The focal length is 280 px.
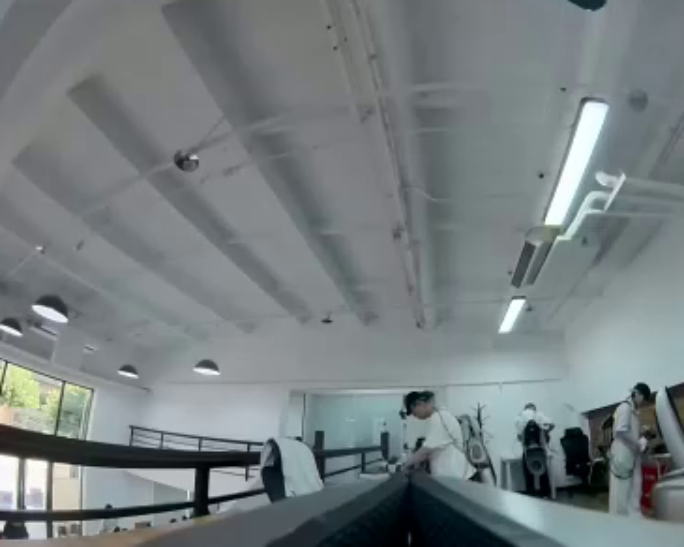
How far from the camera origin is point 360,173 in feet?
9.60

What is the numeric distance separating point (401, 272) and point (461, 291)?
1.03 meters

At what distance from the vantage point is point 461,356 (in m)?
4.67

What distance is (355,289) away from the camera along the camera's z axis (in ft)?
15.83

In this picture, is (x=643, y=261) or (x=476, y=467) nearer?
(x=476, y=467)

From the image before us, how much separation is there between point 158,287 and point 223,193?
2672 millimetres

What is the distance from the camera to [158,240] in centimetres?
421.5

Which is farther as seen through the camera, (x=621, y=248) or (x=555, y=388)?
(x=555, y=388)

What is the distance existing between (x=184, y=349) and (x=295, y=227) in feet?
16.16

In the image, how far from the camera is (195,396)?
5.66 meters

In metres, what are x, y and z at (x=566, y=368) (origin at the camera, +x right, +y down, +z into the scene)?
(3.969, 1.551, 3.820)

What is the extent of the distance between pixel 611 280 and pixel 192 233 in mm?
5964

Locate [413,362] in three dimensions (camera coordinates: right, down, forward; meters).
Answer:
(1.297, 1.639, 4.931)

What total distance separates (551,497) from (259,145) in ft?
18.81

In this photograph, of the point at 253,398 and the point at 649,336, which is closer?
the point at 649,336

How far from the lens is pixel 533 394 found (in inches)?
149.46

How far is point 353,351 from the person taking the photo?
211.92 inches

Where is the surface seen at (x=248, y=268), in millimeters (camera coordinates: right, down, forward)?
(-1465, -97, 4512)

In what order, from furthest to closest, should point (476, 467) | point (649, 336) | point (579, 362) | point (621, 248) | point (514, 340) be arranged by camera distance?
1. point (514, 340)
2. point (579, 362)
3. point (621, 248)
4. point (649, 336)
5. point (476, 467)

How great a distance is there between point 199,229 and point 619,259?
543.4 cm

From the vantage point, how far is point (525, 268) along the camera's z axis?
8.121ft

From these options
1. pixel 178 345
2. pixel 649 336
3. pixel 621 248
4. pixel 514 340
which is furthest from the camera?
pixel 178 345

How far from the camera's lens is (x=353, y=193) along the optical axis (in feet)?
10.40
